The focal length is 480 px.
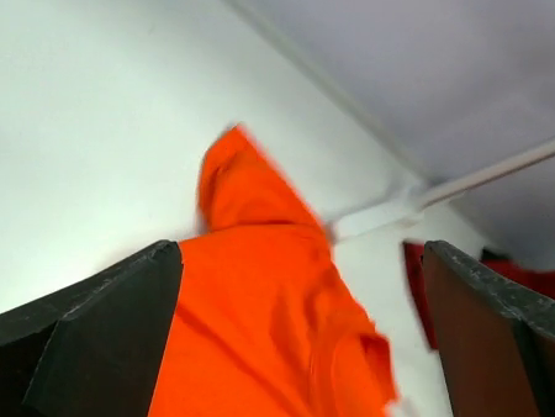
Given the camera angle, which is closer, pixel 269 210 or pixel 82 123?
pixel 82 123

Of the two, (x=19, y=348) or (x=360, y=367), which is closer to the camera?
(x=19, y=348)

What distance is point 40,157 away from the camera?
0.411 metres

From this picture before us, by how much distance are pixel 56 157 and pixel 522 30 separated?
568 mm

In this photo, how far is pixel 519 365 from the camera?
0.250 feet

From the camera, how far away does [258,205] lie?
0.513m

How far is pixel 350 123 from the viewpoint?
716mm

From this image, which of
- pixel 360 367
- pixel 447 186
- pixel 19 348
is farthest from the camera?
pixel 447 186

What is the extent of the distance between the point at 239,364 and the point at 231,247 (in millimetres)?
107

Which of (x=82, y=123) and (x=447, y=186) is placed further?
(x=447, y=186)

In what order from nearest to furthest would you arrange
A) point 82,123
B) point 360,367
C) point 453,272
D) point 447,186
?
point 453,272 → point 82,123 → point 360,367 → point 447,186

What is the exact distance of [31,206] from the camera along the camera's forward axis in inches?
15.48

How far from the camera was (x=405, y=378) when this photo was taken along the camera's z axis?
1.921 ft

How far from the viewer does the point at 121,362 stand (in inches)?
4.34

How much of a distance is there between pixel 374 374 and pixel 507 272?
14.29 inches

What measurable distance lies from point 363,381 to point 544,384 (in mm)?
443

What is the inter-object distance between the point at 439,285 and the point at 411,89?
63.2cm

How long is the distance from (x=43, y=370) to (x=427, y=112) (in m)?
0.726

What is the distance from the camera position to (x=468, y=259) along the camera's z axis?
11.7 centimetres

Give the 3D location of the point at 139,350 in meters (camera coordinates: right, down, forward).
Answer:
(-0.033, 0.034, 0.120)

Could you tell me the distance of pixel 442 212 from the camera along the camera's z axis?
2.581 ft

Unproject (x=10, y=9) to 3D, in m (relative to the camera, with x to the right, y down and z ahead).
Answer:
(-0.238, -0.178, 0.445)

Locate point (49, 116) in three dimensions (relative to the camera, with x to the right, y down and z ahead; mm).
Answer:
(-195, -79, 429)
